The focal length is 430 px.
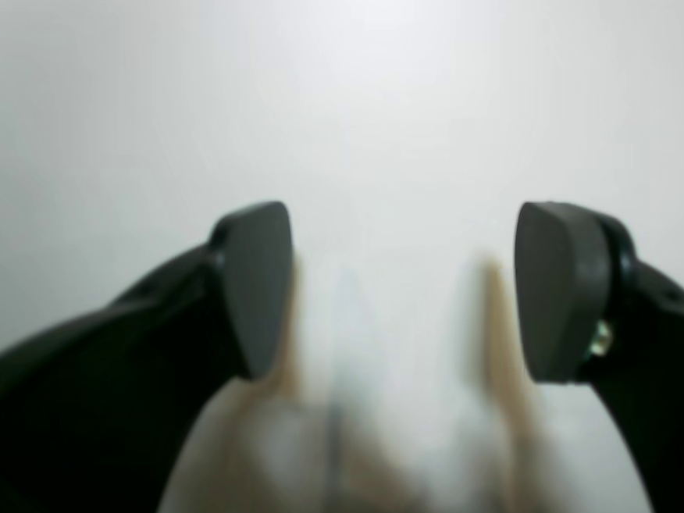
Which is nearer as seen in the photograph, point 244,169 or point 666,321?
point 666,321

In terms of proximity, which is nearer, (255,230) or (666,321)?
(666,321)

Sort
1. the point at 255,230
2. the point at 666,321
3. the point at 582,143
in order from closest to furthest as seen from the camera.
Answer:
the point at 666,321, the point at 255,230, the point at 582,143

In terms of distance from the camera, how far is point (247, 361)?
0.090m

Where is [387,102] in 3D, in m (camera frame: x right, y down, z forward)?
(0.016, -0.053, 0.146)

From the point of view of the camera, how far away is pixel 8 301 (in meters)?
0.174

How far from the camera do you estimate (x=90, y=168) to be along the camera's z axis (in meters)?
0.161

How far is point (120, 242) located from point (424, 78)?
0.122 meters

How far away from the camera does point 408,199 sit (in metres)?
0.151

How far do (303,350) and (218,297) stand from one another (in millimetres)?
87

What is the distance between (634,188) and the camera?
14.0 cm

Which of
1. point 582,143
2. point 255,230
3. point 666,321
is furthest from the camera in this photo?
point 582,143

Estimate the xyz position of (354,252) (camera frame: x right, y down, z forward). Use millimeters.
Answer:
(5, -1, 156)

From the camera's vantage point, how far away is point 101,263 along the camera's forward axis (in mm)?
168

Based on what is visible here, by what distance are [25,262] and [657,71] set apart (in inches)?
9.28

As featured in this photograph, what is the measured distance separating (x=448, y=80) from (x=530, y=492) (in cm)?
16.3

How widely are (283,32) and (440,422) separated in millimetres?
152

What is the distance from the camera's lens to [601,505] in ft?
0.526

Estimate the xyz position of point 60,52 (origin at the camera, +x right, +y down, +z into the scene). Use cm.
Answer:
(-9.2, -6.8, 15.5)

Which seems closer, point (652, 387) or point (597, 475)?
point (652, 387)

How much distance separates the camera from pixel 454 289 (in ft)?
0.507

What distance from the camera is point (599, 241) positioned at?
69mm

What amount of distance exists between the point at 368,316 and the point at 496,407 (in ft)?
0.205
